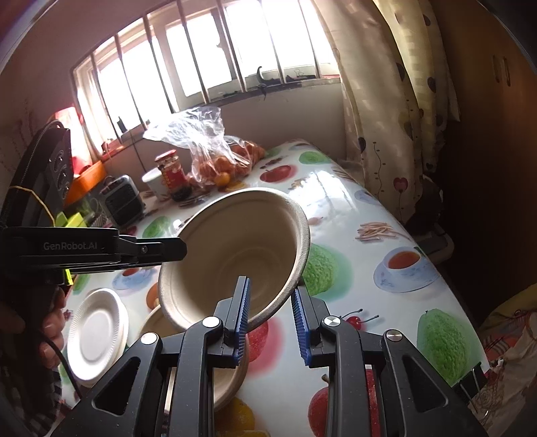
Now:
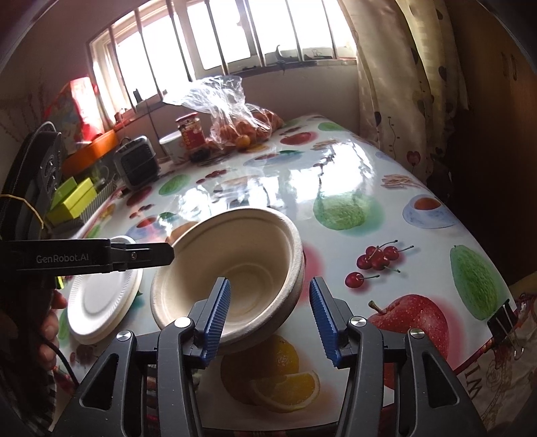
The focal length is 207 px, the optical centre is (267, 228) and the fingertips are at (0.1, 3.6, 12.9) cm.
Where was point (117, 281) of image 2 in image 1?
[107, 332]
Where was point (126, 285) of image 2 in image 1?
[115, 337]
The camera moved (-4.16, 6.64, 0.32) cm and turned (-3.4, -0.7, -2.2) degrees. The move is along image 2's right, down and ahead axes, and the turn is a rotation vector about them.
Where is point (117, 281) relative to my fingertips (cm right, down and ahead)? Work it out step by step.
In image 1: (107, 332)
Lens distortion: too large to triangulate
Depth: about 22.4 cm
Right of the camera: about -20.9 cm
Down from the camera: about 7.3 cm
From the fingertips = (right, down, depth) - fingertips = (-20.9, 7.3, 22.4) - (0.1, 3.6, 12.9) = (-21.0, 3.7, 9.5) cm
Would closing now pinch that exact spot? no
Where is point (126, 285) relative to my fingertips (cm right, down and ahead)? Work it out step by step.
In image 1: (115, 337)
Lens distortion: too large to triangulate
Depth: about 20.0 cm
Right of the camera: about -17.1 cm
Down from the camera: about 6.9 cm
From the fingertips = (right, down, depth) - fingertips = (-17.1, 6.9, 20.0) - (0.1, 3.6, 12.9) = (-17.2, 3.3, 7.1) cm
Would closing now pinch that exact spot? no
